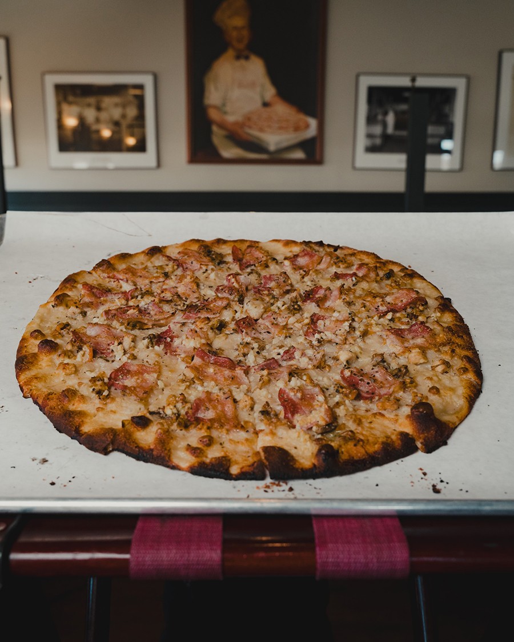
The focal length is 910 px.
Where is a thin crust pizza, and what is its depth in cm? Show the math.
Pixel: (250, 358)
Endpoints: (19, 351), (478, 367)
Size in the image = √((478 - 19)² + (367 - 351)²) = 459 px
True size ≈ 40.5 cm
Depth = focal length × true size / size in the image = 910 × 40.5 / 459 = 80.3 cm
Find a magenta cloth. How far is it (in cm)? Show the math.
Pixel: (360, 548)
Endpoints: (314, 542), (409, 553)
Size in the image = √((409 - 314)² + (553 - 542)²) = 96 px
True size ≈ 6.9 cm
Depth = focal length × true size / size in the image = 910 × 6.9 / 96 = 65.4 cm
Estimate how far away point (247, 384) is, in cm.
78.3
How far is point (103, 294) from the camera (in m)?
0.878
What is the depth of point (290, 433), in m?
0.747
